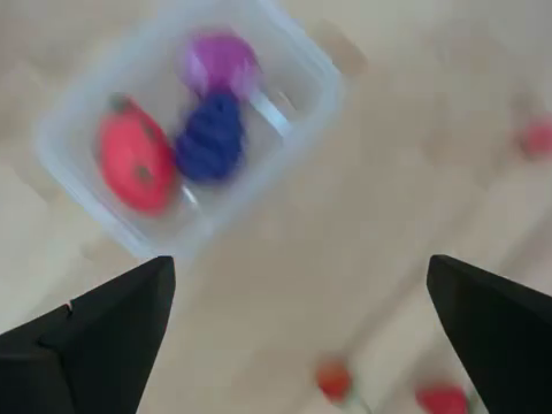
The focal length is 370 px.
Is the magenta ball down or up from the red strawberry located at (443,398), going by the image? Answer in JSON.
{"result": "up"}

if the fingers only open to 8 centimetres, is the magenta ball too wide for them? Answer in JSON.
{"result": false}

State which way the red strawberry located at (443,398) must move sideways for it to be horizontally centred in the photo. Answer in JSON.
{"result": "left"}

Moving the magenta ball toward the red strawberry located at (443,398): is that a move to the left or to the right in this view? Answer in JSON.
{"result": "right"}

